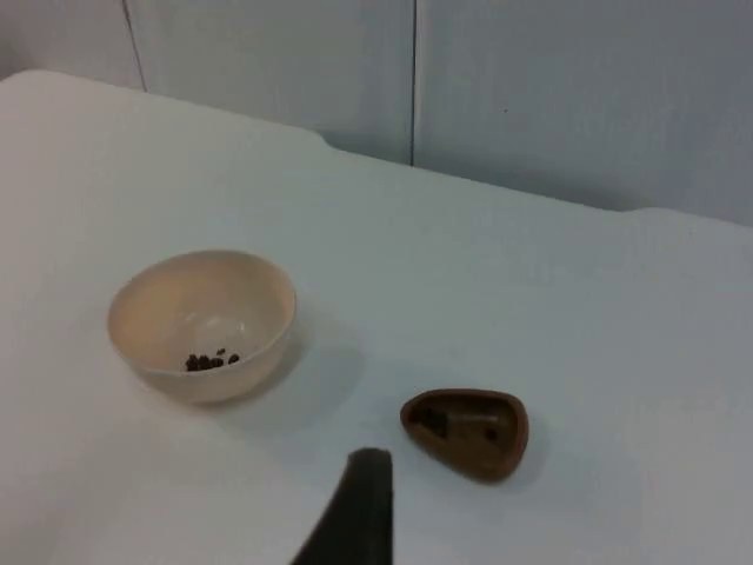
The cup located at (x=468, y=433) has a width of 6.4 cm.
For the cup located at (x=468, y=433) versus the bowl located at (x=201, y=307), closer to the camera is the cup.
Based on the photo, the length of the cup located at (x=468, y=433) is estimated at 9.4 cm.
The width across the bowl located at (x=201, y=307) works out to 14.0 cm.
